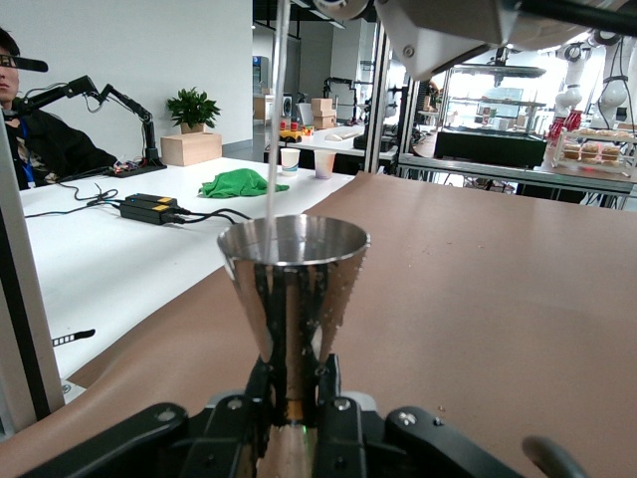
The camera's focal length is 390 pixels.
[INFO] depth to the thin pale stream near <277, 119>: 21.9 centimetres
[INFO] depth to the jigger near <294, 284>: 10.3 centimetres
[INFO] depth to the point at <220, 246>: 11.5 centimetres
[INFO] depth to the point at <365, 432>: 10.9 centimetres
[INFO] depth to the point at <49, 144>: 140.3 centimetres
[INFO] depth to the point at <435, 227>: 87.2 centimetres
